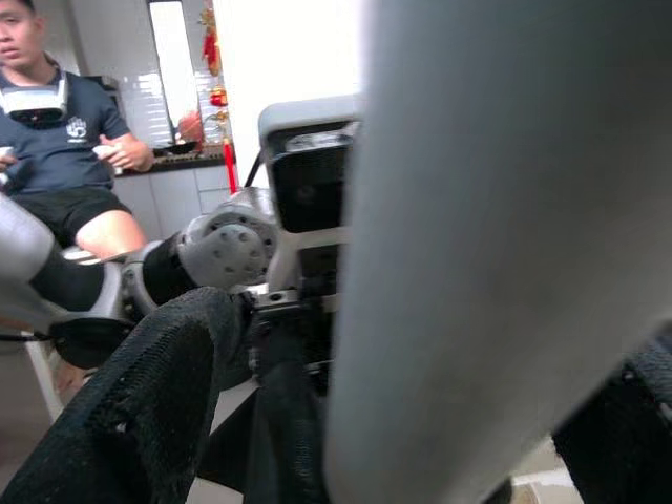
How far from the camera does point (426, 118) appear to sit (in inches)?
1.90

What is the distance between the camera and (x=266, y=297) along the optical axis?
150mm

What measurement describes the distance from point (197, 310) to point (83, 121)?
1320 mm

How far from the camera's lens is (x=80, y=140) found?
1.166 metres

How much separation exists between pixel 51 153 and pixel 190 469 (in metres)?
1.353

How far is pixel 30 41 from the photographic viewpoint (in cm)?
109.7

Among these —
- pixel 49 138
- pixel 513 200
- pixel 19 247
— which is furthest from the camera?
pixel 49 138

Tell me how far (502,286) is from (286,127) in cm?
10.9

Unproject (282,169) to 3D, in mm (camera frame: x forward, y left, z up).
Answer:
(134, 16, 24)

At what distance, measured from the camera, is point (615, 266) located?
50mm

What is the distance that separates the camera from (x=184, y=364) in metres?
0.073

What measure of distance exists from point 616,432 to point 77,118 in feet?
4.527

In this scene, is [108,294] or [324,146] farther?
[108,294]

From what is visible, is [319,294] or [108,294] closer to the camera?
[319,294]

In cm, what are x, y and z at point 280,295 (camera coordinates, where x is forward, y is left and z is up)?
(15.1, 1.9, -1.7)

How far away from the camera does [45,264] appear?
29.5 cm

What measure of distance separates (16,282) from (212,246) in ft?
0.452

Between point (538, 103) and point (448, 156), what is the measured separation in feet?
0.034

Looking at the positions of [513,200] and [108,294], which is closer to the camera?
[513,200]

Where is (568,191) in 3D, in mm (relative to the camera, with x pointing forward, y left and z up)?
(45, -24, 6)

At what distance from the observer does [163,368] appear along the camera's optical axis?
2.68 inches

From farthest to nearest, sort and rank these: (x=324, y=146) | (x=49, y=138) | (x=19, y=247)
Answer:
(x=49, y=138) > (x=19, y=247) > (x=324, y=146)

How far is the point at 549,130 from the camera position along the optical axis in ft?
0.141
